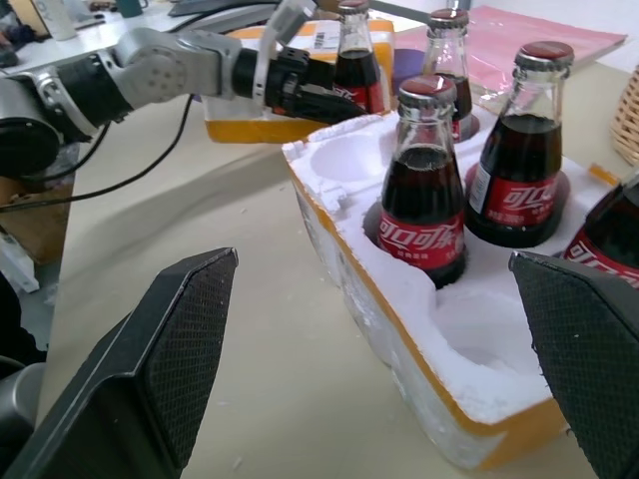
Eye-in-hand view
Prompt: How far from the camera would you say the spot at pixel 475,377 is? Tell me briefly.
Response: From where the picture was taken, the spot at pixel 475,377 is about 17.3 centimeters away.

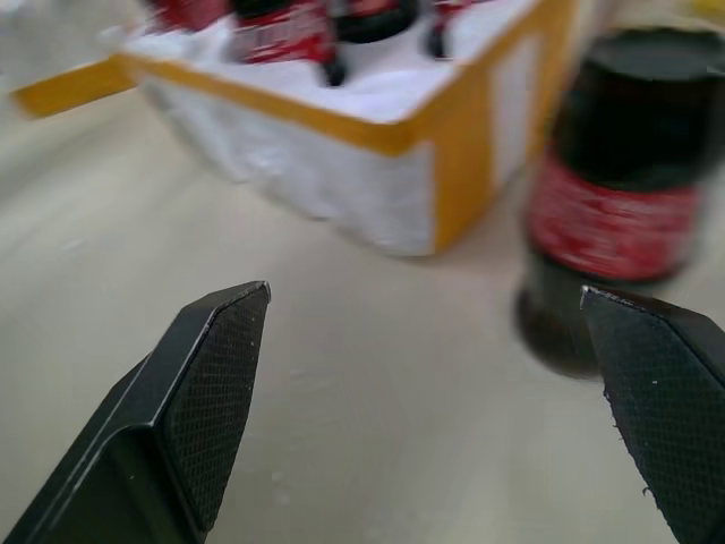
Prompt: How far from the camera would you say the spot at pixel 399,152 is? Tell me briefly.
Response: From where the picture was taken, the spot at pixel 399,152 is about 17.5 centimeters away.

